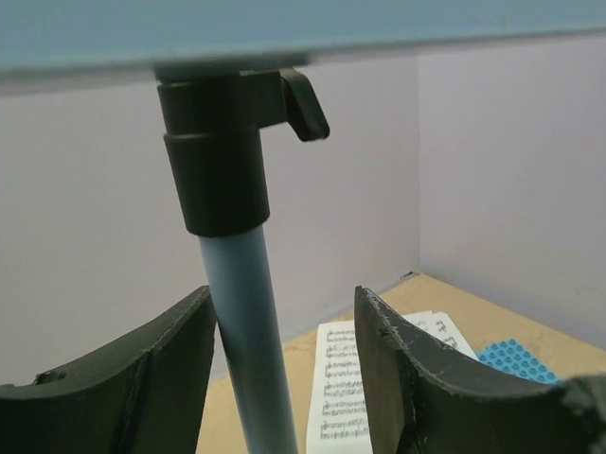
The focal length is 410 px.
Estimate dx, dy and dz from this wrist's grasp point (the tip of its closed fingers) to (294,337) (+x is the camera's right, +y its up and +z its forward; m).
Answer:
(-0.010, -0.178, 0.602)

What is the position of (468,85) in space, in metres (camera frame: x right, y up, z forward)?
(0.290, 0.248, 0.709)

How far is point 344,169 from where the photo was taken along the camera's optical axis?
0.75m

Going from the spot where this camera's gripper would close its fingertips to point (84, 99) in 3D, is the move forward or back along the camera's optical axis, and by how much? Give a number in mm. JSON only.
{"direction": "forward", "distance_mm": 342}

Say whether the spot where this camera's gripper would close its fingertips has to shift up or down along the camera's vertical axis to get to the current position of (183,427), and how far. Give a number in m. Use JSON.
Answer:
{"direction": "down", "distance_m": 0.027}

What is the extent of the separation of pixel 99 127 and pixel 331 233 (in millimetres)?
426

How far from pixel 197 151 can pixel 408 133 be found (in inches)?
30.54

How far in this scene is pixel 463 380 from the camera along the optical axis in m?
0.07

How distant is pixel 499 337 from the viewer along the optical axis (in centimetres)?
67.9

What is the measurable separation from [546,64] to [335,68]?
31.8cm

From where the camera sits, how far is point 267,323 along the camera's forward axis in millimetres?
123

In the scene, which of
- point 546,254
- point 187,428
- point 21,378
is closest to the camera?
point 187,428

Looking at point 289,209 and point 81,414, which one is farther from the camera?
point 289,209

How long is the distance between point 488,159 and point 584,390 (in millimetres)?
764

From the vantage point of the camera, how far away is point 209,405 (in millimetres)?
610

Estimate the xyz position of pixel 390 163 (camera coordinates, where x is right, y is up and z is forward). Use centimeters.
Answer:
(17.4, 12.7, 81.0)

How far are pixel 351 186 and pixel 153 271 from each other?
1.254 feet

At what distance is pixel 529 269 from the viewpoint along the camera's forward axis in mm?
713

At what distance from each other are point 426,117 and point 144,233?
0.57 metres

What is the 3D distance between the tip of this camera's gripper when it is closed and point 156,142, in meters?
0.47

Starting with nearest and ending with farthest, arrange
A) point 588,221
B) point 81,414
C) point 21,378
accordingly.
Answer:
point 81,414 → point 21,378 → point 588,221

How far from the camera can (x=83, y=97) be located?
48.9 centimetres

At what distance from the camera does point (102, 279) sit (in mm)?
553

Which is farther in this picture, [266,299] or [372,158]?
[372,158]

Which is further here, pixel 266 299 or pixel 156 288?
pixel 156 288

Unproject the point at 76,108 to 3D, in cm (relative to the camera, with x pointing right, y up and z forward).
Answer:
(-27.2, 14.2, 48.7)

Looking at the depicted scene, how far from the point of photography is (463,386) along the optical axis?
0.07 metres
